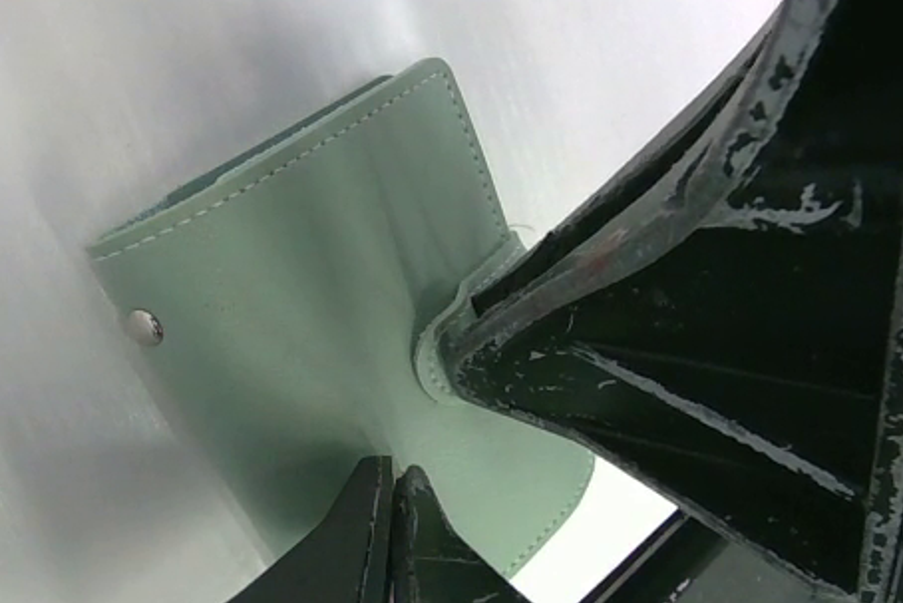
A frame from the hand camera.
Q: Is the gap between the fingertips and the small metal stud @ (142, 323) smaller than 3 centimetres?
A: No.
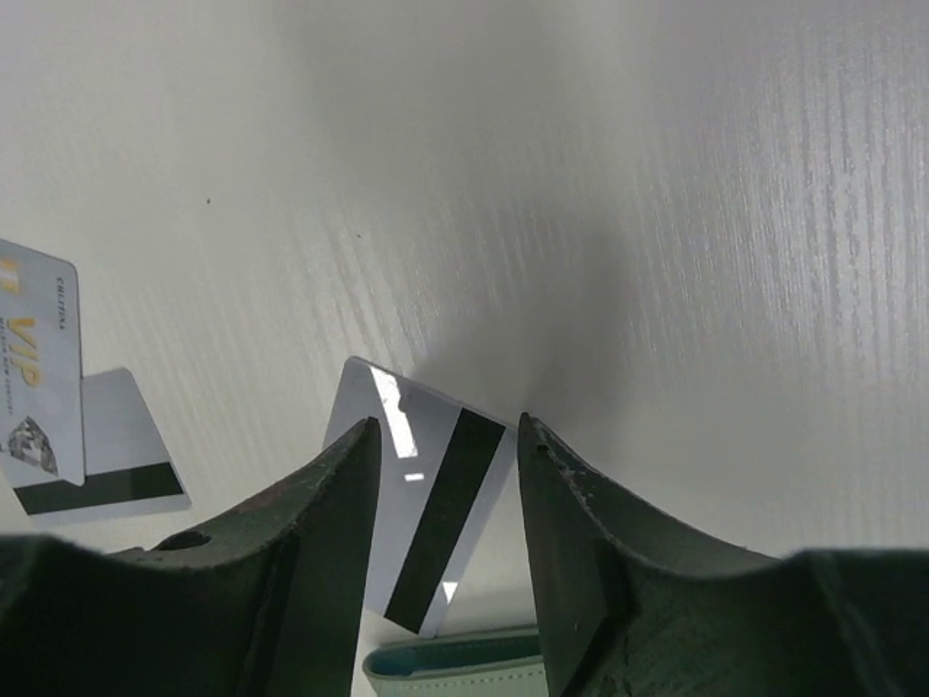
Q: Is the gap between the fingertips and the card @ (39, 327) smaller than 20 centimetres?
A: Yes.
